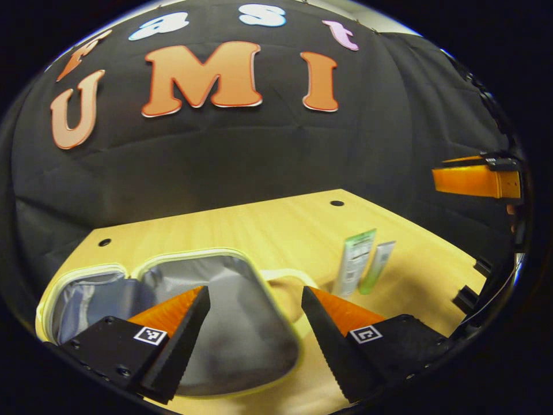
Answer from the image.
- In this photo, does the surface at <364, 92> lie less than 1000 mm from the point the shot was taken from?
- Yep
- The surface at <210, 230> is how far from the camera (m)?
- Approximately 0.54 m
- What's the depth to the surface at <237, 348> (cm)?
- Approximately 19 cm
